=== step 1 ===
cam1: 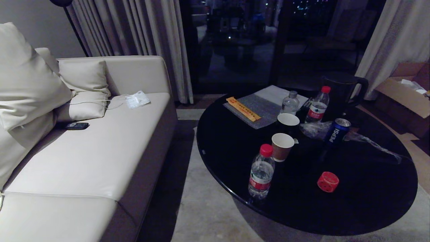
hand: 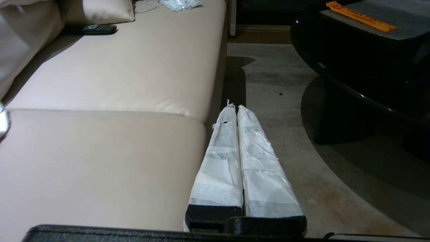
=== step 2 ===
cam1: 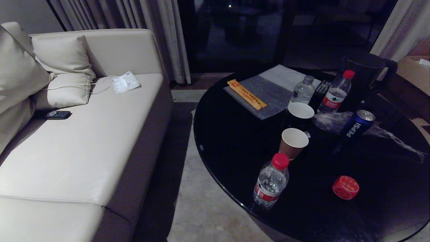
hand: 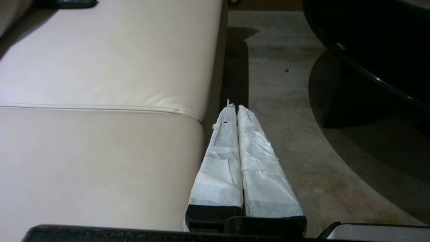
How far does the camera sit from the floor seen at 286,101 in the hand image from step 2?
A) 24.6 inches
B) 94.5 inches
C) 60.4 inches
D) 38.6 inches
D
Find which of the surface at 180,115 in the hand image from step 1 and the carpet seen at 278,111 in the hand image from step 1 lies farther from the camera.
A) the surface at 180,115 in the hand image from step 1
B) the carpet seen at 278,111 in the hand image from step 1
B
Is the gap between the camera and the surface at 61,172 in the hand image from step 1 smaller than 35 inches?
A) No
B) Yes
B
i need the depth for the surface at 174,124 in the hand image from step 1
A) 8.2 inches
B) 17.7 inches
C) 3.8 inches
B
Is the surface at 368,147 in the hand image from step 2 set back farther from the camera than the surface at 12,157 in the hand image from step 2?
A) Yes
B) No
A
